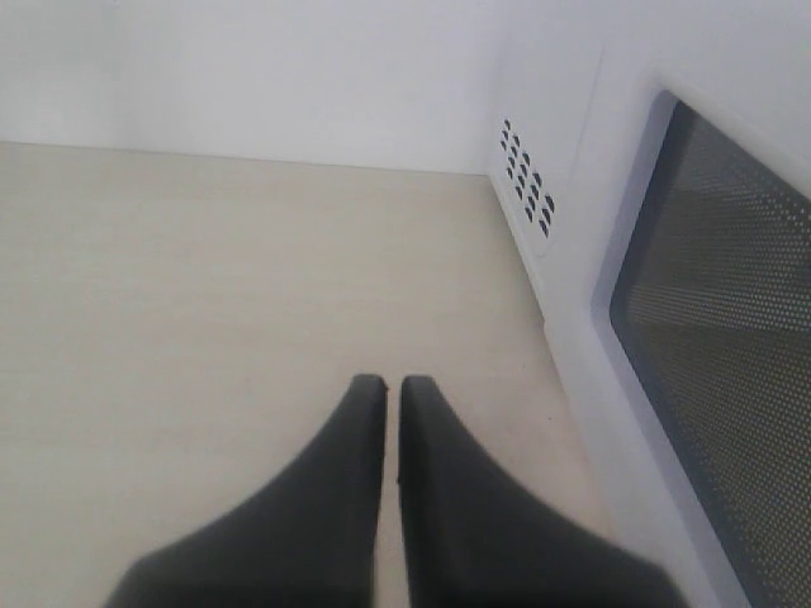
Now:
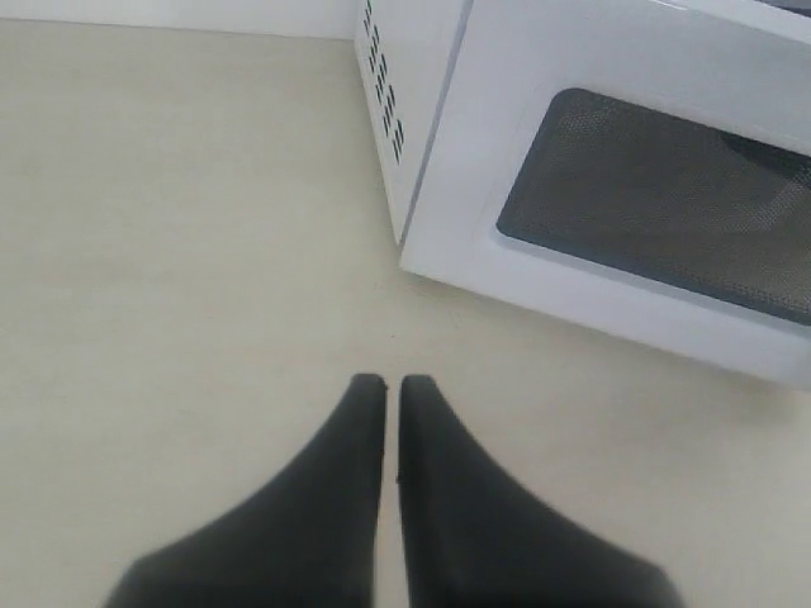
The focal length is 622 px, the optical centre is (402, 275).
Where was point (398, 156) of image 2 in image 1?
[547, 230]
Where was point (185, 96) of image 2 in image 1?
[330, 207]
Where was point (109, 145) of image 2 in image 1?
[258, 238]
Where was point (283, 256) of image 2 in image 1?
[421, 333]
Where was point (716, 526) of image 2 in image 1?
out of view
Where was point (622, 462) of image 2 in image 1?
out of view
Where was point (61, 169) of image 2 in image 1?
[213, 253]
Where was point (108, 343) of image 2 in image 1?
[237, 397]
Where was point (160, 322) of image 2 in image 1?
[292, 381]
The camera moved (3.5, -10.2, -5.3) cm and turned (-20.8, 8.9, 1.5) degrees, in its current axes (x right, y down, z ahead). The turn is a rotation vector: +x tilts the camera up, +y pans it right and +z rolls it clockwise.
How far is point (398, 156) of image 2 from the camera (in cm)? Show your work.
Same point in image 1: (547, 230)
Lens distortion: small
Without the rotation = (547, 230) rotated by (20.8, -8.9, -1.5) degrees = (452, -13)
Disparity in y = -13 − 156 = -169 px
Pixels from centre = -13 − 275 = -288 px
Depth = (focal length × move down − pixels from centre × move ahead) / disparity = (622 × (-10.2) − (-288) × (-5.3)) / (-169) = (-6344.4 − 1526.4) / (-169) = -7870.8 / (-169) = 46.6 cm
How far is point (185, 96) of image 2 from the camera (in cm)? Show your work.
Same point in image 1: (330, 207)
Lens distortion: small
Without the rotation = (330, 207) rotated by (20.8, -8.9, -1.5) degrees = (208, -46)
Disparity in y = -46 − 96 = -142 px
Pixels from centre = -46 − 275 = -321 px
Depth = (focal length × move down − pixels from centre × move ahead) / disparity = (622 × (-10.2) − (-321) × (-5.3)) / (-142) = (-6344.4 − 1701.3) / (-142) = -8045.7 / (-142) = 56.7 cm
